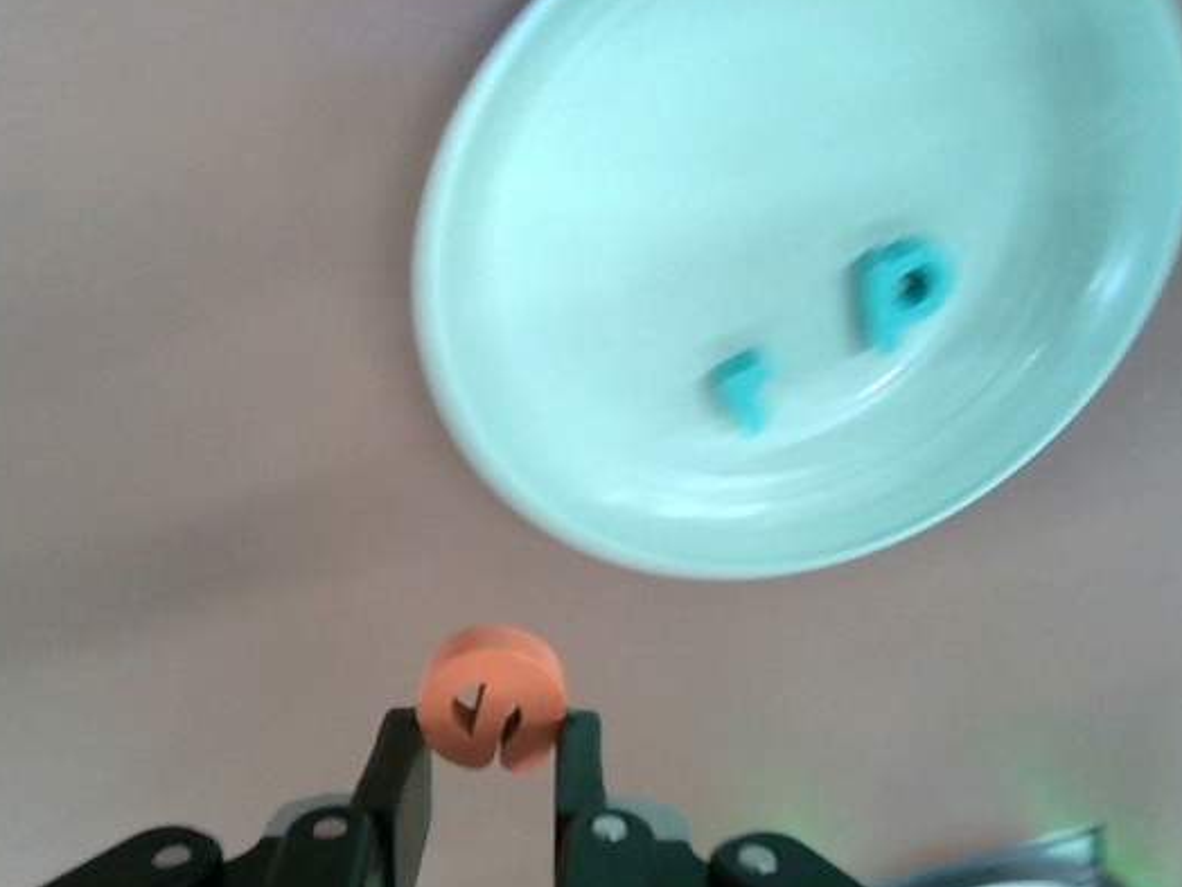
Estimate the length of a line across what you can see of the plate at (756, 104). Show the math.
True span ≈ 19.6 cm
Edge pixels: (418, 239), (1180, 239)
Apparent span = 1180 - 418 = 762 px
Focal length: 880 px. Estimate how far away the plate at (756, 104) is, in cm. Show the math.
Depth = focal length · true span / apparent span = 880 · 19.6 / 762 = 22.6 cm
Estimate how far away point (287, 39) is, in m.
0.204
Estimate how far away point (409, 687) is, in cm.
34.0
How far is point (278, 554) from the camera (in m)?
0.295
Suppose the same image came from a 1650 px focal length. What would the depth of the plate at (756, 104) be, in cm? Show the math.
Depth = focal length · true span / apparent span = 1650 · 19.6 / 762 = 42.4 cm
